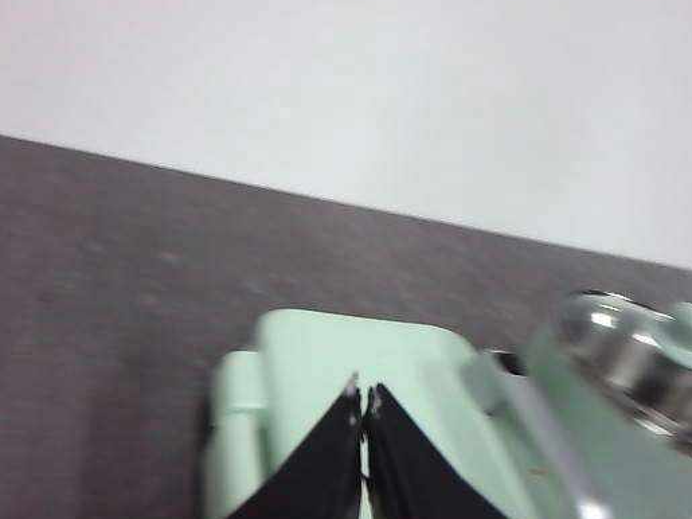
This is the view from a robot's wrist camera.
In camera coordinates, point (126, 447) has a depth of 39 cm.
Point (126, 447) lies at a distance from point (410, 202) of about 55 cm.
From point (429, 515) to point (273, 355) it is 31 cm.
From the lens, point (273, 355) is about 38 cm away.
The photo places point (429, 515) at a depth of 8 cm.
